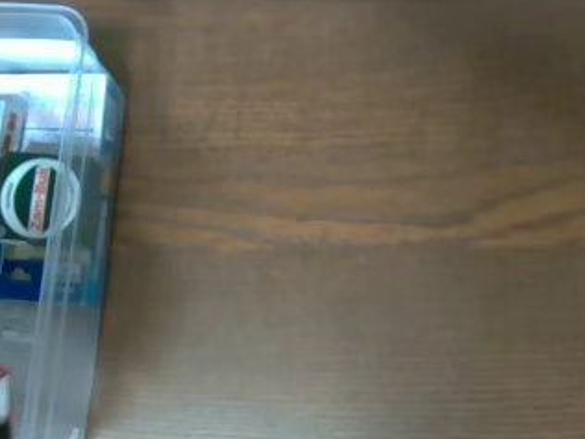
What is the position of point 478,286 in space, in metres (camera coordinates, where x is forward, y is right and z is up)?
(0.420, 0.131, -0.047)

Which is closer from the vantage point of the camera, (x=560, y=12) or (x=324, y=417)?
(x=324, y=417)

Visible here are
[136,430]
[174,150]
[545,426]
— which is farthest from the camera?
[174,150]

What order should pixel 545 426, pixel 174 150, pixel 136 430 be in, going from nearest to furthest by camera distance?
pixel 545 426, pixel 136 430, pixel 174 150

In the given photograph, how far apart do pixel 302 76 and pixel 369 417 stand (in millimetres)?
255

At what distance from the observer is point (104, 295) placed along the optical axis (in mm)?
446

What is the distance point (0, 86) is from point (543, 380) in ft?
1.454

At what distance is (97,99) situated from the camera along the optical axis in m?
0.438

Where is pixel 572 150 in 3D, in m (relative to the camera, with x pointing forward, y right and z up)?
(0.431, 0.200, 0.049)

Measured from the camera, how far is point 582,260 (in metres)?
0.416

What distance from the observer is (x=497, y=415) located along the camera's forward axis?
15.87 inches

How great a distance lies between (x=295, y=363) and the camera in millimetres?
423

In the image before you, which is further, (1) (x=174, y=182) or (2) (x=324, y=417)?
(1) (x=174, y=182)

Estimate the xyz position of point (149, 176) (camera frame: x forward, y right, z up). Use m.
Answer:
(0.460, -0.109, 0.032)

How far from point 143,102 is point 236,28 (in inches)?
3.63

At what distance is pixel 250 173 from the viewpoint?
17.82 inches

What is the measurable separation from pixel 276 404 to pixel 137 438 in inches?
4.10

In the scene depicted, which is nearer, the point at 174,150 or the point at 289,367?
the point at 289,367

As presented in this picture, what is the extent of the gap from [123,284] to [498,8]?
34.8 cm

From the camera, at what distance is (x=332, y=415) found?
41.4 centimetres

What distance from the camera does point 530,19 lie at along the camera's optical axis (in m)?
0.452

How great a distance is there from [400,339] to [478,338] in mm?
53

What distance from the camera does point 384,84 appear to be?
45.5 centimetres
